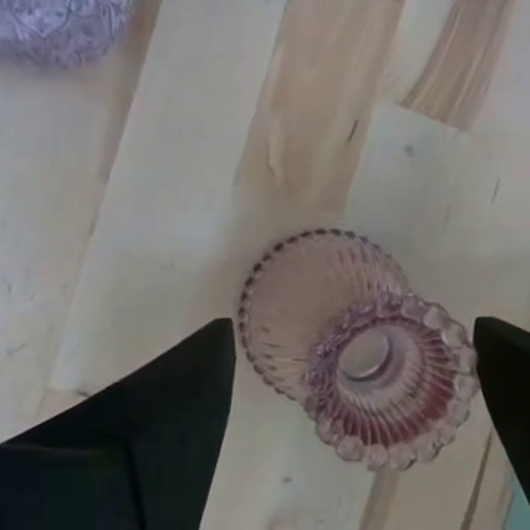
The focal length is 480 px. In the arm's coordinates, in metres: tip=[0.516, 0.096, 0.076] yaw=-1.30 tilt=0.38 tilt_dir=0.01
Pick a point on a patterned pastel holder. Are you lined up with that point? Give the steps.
Patterned pastel holder: at (357, 348)
Spot straight below the gripper: (367, 344)
Error right in the image ≈ -0.002 m
Error up in the image ≈ -0.001 m
Image right, in the arm's axes = (cos(yaw), sin(yaw)) = (cos(-1.30), sin(-1.30)) = (0.267, -0.964)
Image up, in the arm's axes = (-sin(yaw), cos(yaw)) = (0.964, 0.267)
Move = error right · image right + error up · image up = -0.002 · (0.267, -0.964) + (-0.001) · (0.964, 0.267) = (-0.001, 0.002) m
Goal = tip + move = (0.516, 0.096) + (-0.001, 0.002) = (0.515, 0.098) m
Length of the move = √((-0.001)² + 0.002²) = 0.002 m
Lined up (within 0.02 m)? 0.002 < 0.02, so yes
